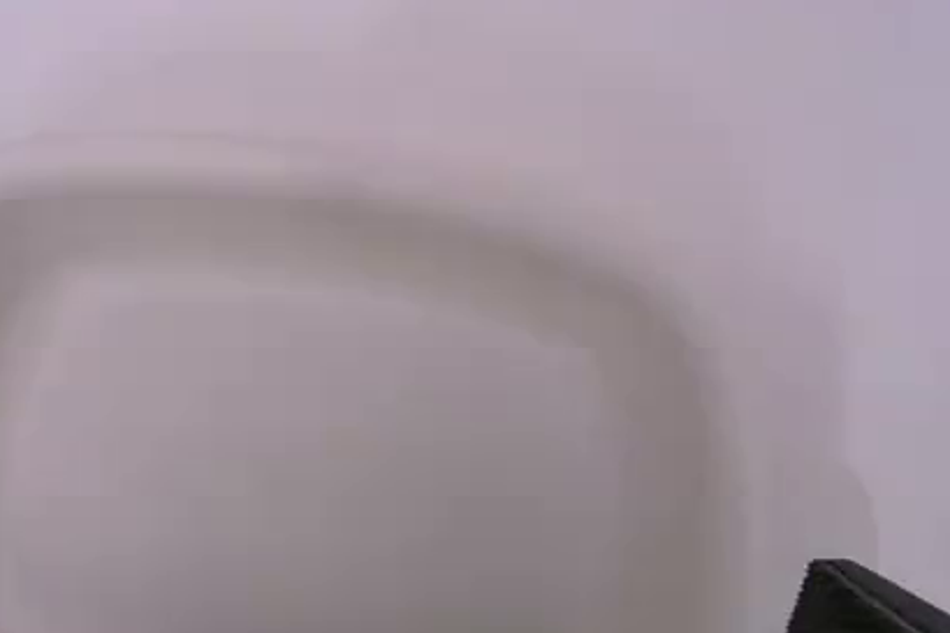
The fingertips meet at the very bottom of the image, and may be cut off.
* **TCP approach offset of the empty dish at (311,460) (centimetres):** 10.7
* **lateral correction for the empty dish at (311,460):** left
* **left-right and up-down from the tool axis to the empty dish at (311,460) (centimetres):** left by 1.3 and down by 6.0
